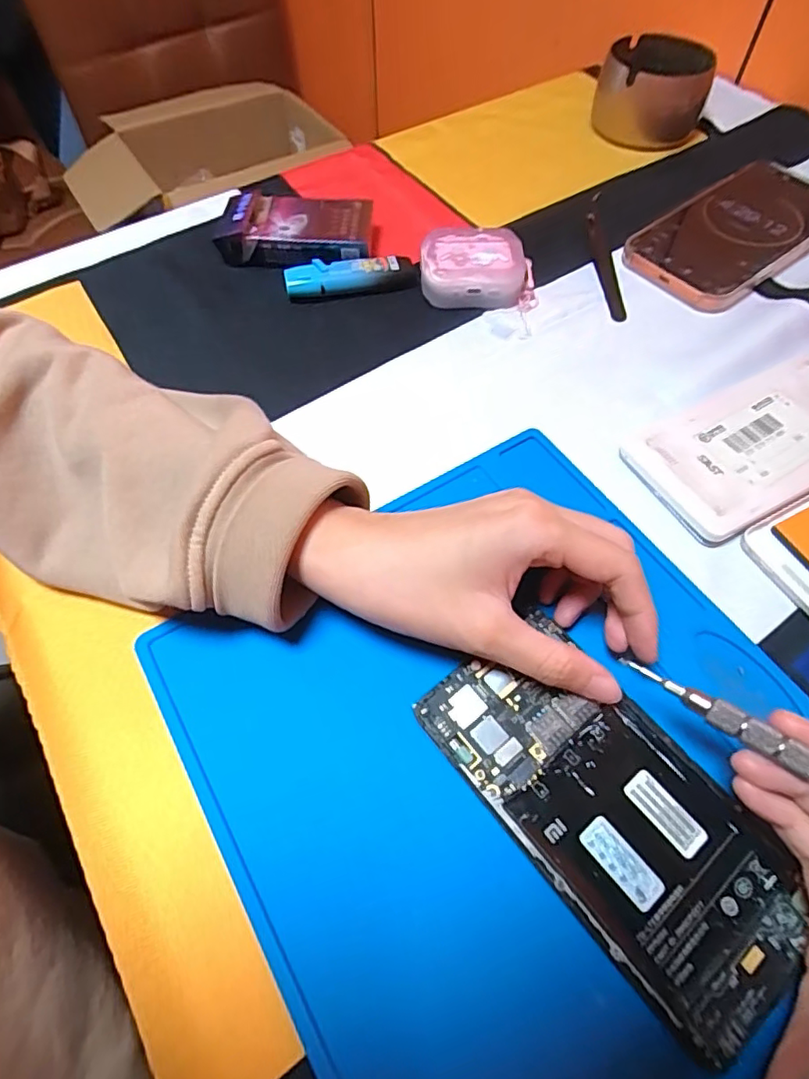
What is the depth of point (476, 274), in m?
0.348
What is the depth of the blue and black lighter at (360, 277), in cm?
37.4
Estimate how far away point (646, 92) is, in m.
0.440
